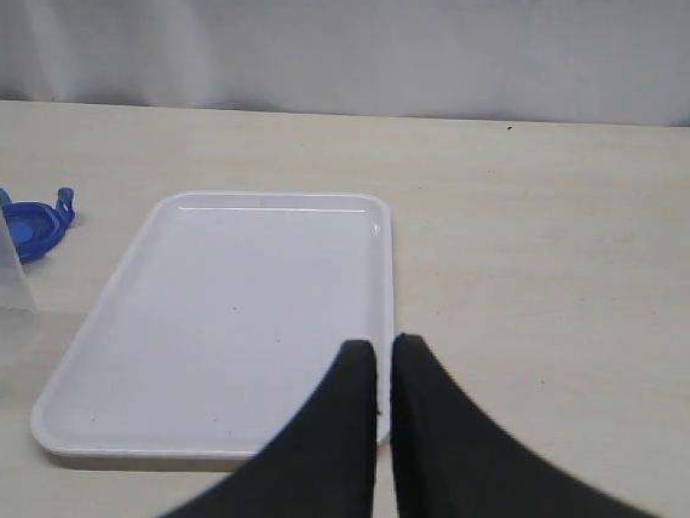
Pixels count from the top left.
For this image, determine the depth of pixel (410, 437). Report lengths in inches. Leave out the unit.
3.4
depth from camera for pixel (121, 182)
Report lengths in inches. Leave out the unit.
22.9
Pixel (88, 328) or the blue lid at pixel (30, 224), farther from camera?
blue lid at pixel (30, 224)
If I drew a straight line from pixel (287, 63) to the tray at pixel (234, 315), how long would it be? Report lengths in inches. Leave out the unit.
14.9
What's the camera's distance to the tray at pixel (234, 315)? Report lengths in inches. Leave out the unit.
16.5
